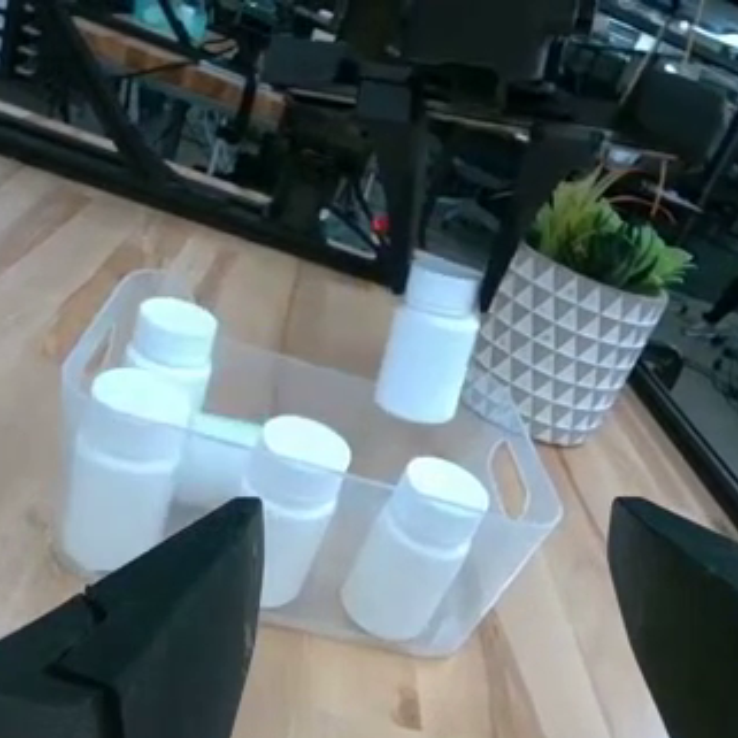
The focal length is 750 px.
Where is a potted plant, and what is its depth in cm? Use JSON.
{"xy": [596, 272], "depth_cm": 51.3}
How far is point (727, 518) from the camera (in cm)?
55.4
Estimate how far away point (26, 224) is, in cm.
56.4
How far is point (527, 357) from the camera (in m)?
0.527
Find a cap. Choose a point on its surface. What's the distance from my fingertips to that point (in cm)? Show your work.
Where the fingertips would meet: pixel (454, 540), depth ≈ 10.9 cm
Cap: pixel (175, 329), depth ≈ 33.2 cm
Ahead = object depth - fingertip depth = 33.2 - 10.9 = 22.3 cm
Right of the fingertips ≈ -10.2 cm
Down from the fingertips ≈ -5.5 cm
Straight-line distance = sqrt(ahead^2 + right^2 + down^2) = sqrt(22.3^2 + (-10.2)^2 + (-5.5)^2) = 25.1 cm
